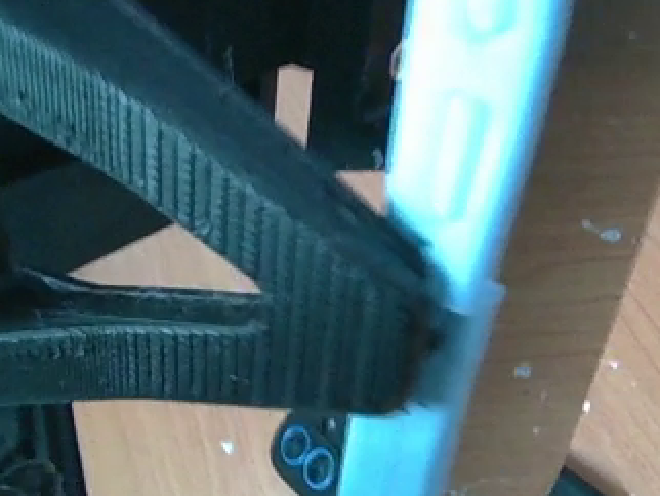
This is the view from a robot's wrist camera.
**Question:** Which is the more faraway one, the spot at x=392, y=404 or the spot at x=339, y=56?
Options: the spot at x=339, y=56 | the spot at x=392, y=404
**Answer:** the spot at x=339, y=56

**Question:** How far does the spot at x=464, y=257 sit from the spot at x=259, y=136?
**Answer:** 2.1 cm

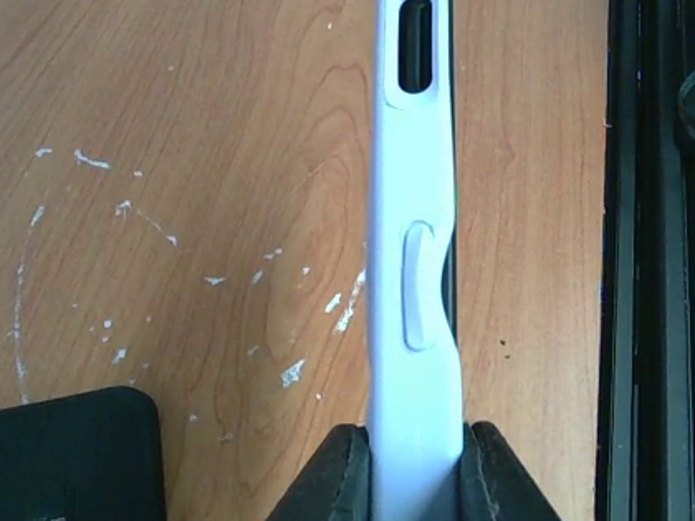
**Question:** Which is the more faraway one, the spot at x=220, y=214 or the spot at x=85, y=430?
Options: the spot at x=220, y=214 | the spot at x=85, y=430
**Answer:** the spot at x=220, y=214

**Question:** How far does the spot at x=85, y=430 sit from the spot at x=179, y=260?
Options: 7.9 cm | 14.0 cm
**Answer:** 7.9 cm

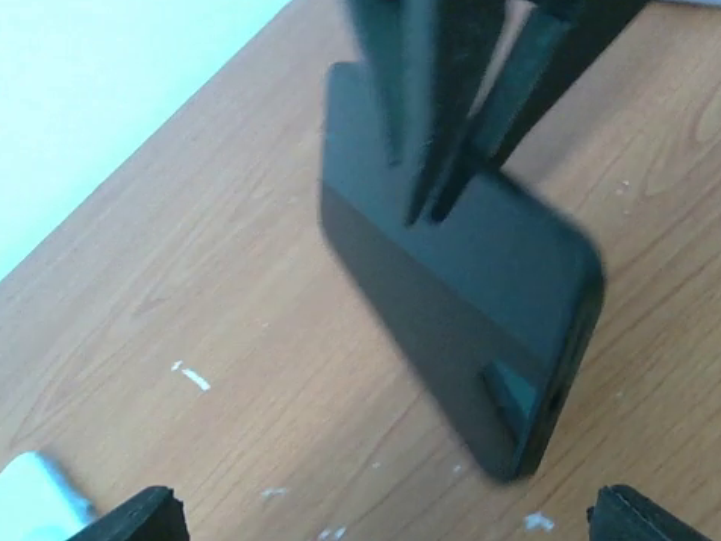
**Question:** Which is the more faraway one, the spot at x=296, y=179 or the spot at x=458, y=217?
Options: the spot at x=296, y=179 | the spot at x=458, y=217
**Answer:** the spot at x=296, y=179

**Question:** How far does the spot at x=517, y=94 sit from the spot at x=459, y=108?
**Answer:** 1.7 cm

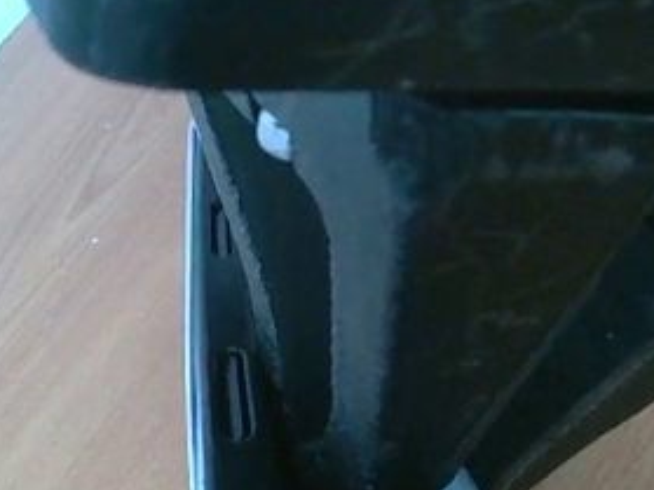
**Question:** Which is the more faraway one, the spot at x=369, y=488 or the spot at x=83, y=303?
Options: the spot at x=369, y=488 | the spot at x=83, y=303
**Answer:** the spot at x=83, y=303

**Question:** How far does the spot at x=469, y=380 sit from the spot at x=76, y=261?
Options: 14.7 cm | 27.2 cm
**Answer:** 27.2 cm

